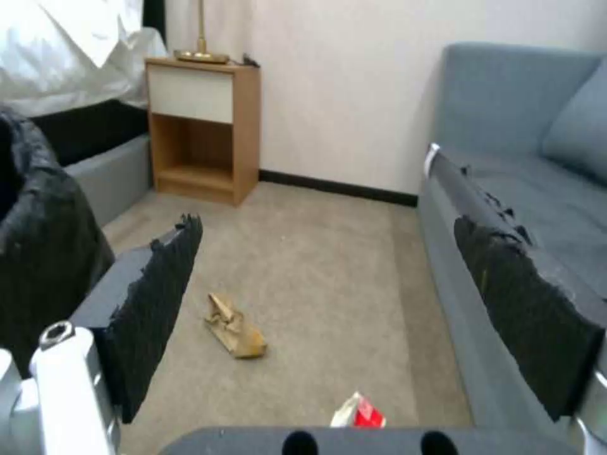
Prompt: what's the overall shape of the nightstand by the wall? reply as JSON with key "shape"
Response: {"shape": "rectangular box"}

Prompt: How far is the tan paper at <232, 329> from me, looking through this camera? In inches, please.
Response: 28.2

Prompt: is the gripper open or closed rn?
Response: open, fingers wide apart

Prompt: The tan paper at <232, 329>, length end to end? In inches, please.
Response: 6.3

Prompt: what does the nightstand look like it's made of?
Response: wood or wood veneer

